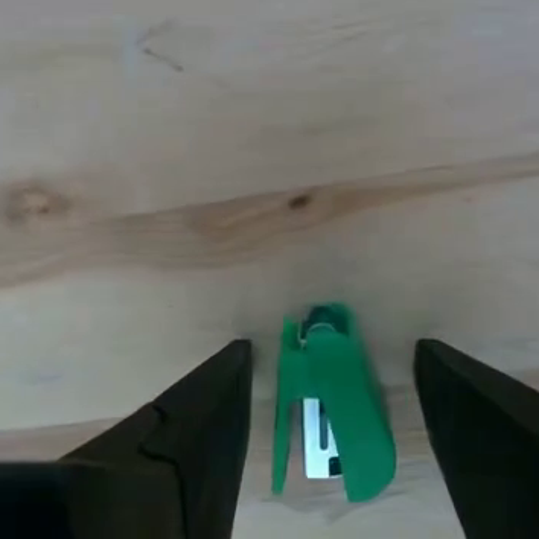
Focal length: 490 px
The small green stapler at (337, 425) appears at a camera distance of 0.10 m.
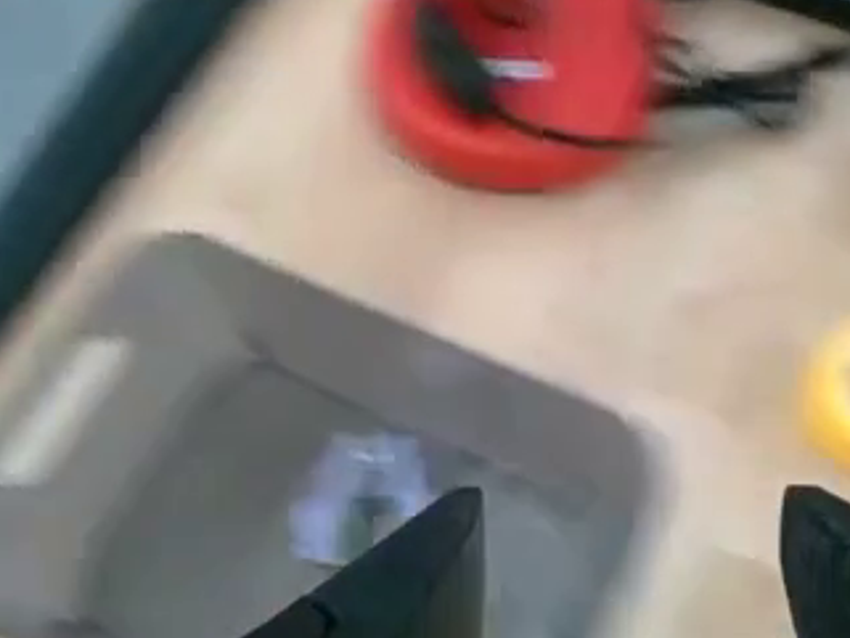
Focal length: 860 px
The grey bin at (186, 319) appears at a camera distance of 0.31 m.
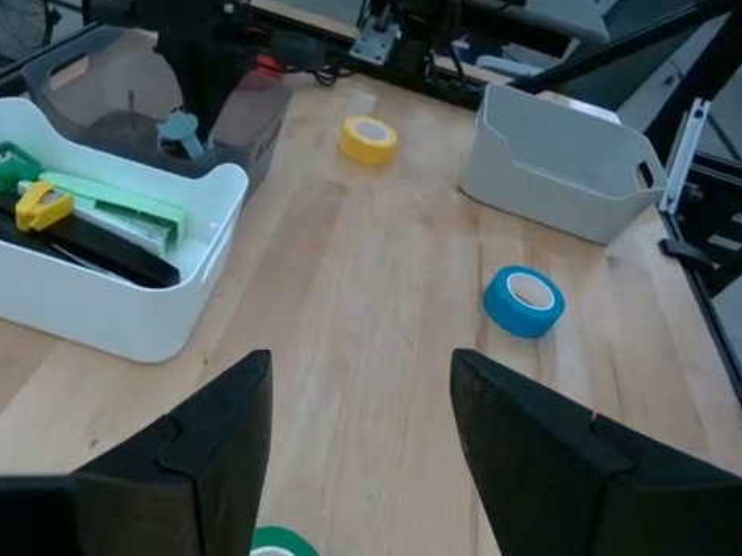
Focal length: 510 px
The blue tape at (525, 298) appears at a camera distance of 0.43 m.
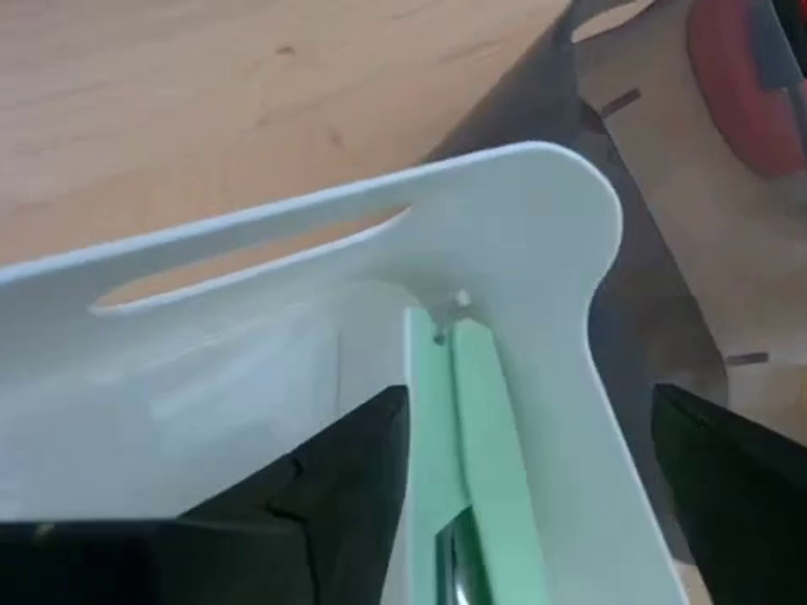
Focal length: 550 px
The green stapler at (471, 441) appears at a camera distance of 0.11 m.
